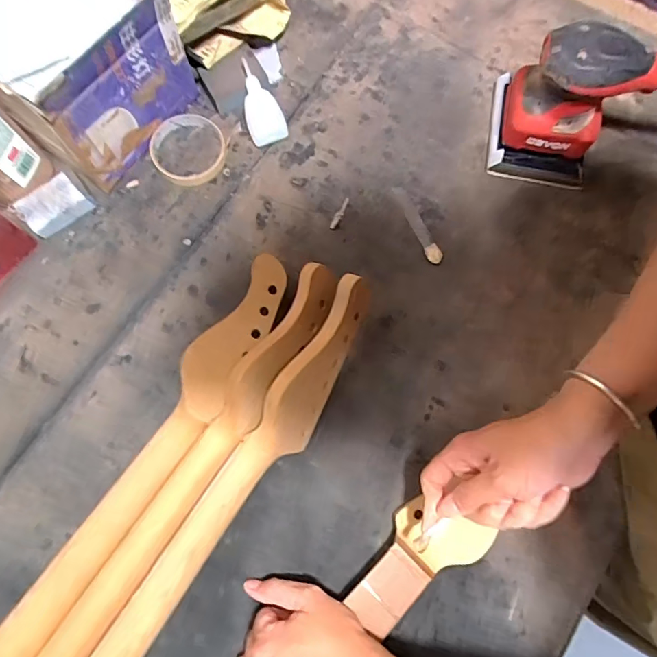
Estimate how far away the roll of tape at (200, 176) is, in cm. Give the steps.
Edge pixels: (148, 150), (227, 150)
Real size parallel to the image plane ~ 9.0 cm
Size in pixels = 227 - 148 = 79 px
Focal length ~ 450 px
Depth = focal length * real size / size in pixels = 450 * 9.0 / 79 = 51.3 cm
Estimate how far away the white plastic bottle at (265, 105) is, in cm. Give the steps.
Edge pixels: (242, 57), (273, 143)
Real size parallel to the image plane ~ 10.6 cm
Size in pixels = sqrt((273 - 242)**2 + (143 - 57)**2) = 91 px
Depth = focal length * real size / size in pixels = 450 * 10.6 / 91 = 52.4 cm
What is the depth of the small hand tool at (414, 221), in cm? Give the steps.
Edge pixels: (397, 187), (439, 264)
Real size parallel to the image plane ~ 9.9 cm
Size in pixels = sqrt((439 - 397)**2 + (264 - 187)**2) = 88 px
Depth = focal length * real size / size in pixels = 450 * 9.9 / 88 = 50.6 cm
